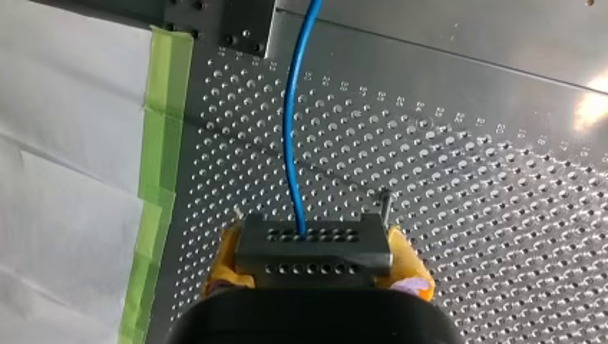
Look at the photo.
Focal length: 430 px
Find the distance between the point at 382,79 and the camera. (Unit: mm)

The depth is 437 millimeters.

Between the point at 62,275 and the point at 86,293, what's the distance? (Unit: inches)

~1.8 inches

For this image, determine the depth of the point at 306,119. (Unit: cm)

47.0 centimeters.

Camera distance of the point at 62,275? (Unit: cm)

65.1 centimeters from the camera.

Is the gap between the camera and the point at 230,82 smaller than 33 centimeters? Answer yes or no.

no

